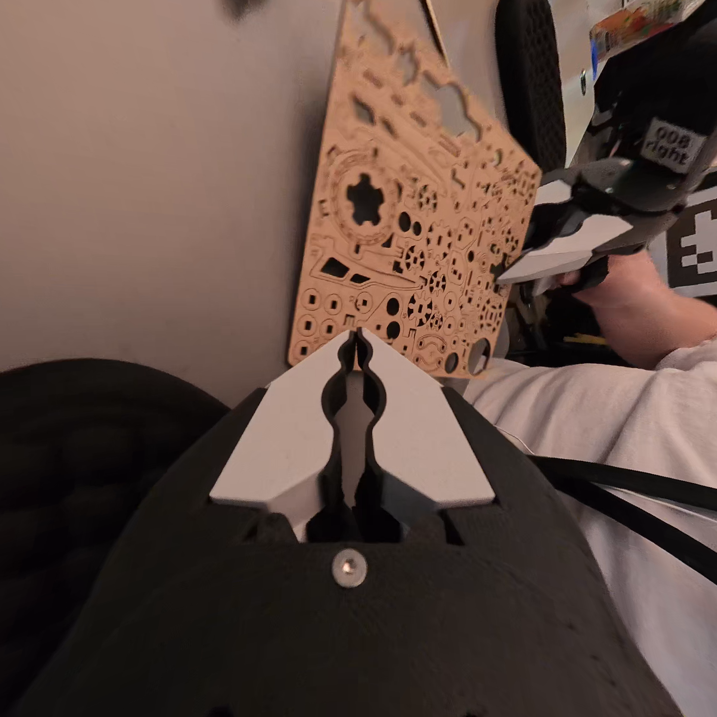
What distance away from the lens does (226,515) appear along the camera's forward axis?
0.062 meters

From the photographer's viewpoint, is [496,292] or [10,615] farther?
[496,292]

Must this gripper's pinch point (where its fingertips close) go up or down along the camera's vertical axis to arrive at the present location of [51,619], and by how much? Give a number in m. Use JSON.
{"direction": "down", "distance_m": 0.081}

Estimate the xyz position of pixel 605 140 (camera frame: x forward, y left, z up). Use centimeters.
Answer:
(144.3, -118.7, 104.3)

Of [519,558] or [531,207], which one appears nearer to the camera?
[519,558]

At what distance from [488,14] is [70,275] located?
36.7 centimetres

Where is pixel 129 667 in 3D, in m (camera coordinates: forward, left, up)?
(0.041, 0.031, -0.042)

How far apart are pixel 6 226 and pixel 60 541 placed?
0.084 metres

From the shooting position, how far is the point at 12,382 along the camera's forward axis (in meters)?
0.075

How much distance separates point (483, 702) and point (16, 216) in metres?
0.141

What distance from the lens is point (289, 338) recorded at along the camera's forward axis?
5.51 inches

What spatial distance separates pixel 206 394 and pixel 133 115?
93 millimetres

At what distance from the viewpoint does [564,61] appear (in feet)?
1.319

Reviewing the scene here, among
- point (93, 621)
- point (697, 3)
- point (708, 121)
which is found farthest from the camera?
point (697, 3)

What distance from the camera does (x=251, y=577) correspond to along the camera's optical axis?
4.9cm

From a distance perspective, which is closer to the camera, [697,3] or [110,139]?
[110,139]

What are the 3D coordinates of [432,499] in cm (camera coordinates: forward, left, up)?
(6.4, -1.6, -3.0)

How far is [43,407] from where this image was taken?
0.250ft

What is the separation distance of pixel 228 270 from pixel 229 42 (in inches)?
3.38

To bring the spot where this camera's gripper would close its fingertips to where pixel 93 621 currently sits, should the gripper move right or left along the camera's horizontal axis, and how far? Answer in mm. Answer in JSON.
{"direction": "left", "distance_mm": 41}

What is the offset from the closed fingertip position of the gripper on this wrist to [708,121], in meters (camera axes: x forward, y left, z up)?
(0.039, -0.224, 0.137)

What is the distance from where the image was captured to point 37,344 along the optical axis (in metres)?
0.085

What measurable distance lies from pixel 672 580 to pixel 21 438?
30.0 centimetres

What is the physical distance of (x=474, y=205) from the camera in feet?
0.624

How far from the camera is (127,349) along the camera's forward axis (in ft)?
0.324

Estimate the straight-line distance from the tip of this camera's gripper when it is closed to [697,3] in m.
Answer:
0.920

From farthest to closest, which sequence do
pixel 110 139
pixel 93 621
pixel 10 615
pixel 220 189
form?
pixel 220 189
pixel 110 139
pixel 10 615
pixel 93 621
